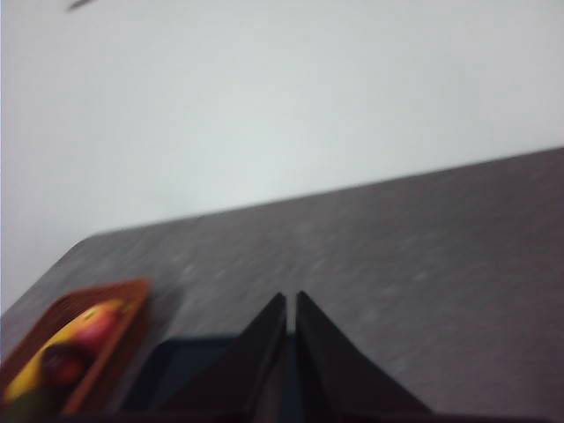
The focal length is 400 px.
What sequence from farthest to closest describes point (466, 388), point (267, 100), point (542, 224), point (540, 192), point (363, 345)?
1. point (267, 100)
2. point (540, 192)
3. point (542, 224)
4. point (363, 345)
5. point (466, 388)

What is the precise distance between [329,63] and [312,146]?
0.503 ft

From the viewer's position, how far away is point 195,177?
0.863m

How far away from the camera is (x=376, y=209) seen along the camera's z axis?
682 mm

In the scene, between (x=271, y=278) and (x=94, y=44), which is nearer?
(x=271, y=278)

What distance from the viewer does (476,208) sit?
594 millimetres

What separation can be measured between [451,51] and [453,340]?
17.41 inches

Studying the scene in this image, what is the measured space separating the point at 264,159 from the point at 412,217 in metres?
0.318

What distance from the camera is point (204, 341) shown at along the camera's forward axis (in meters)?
0.545

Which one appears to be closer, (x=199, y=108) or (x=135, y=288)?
(x=135, y=288)

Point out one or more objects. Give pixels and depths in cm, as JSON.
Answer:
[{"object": "basket", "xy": [123, 309], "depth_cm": 59.5}, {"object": "dark tray", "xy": [181, 370], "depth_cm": 51.8}]

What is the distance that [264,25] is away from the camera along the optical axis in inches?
26.59

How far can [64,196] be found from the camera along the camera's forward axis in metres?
0.977

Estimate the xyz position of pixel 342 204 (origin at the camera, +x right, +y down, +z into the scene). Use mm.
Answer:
(99, -12, 738)

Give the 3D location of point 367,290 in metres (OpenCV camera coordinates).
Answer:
(0.104, 0.107, 0.530)

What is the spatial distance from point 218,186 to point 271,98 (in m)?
0.235

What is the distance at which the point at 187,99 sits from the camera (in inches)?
30.47

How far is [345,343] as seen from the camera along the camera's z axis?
3.54 inches
